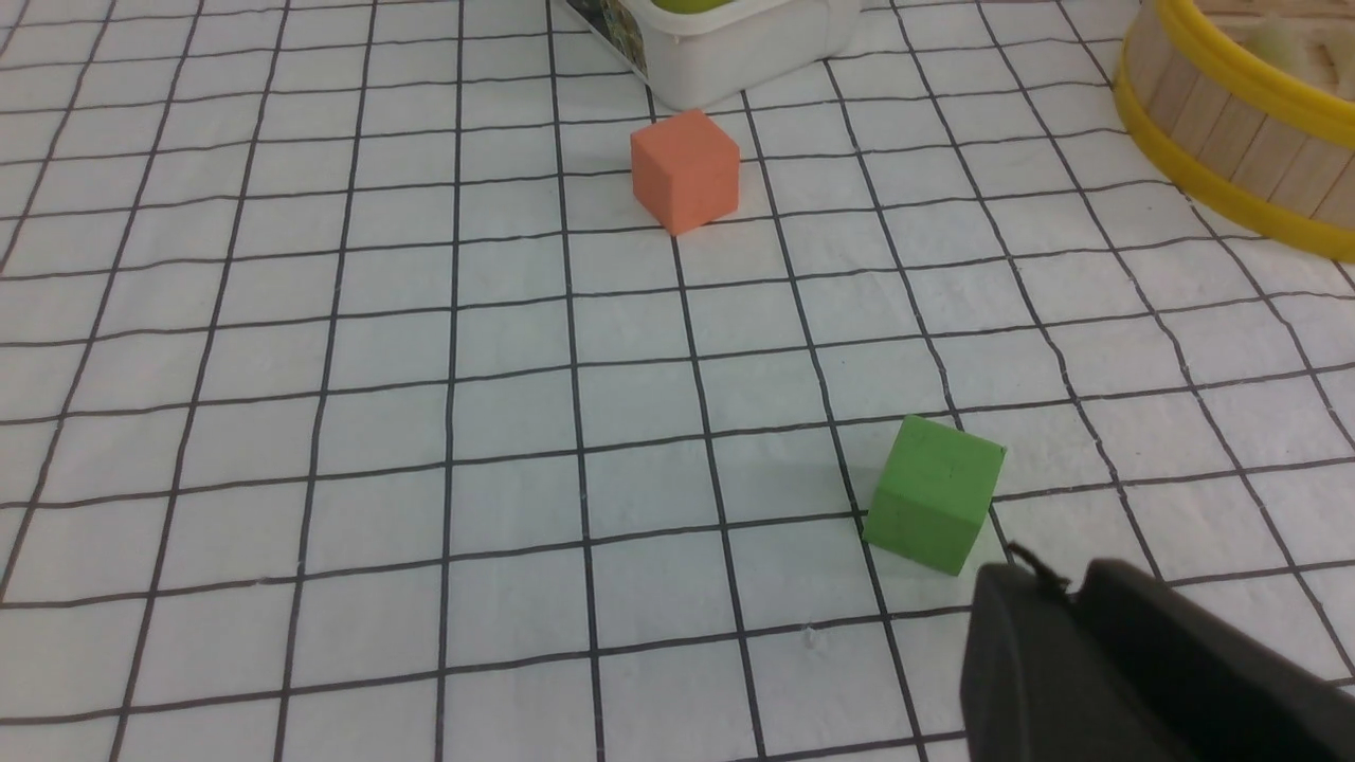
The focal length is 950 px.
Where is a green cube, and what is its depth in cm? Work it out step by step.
Position in the image: (934, 509)
Edges: (909, 559), (959, 429)
Size in pixels = sqrt((959 - 909)^2 + (559 - 429)^2) = 139 px
Actual size ≈ 4.7 cm
Depth = focal length * actual size / size in pixels = 950 * 4.7 / 139 = 32.1 cm
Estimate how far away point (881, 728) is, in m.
0.292
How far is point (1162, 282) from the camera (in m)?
0.415
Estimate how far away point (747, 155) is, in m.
0.468
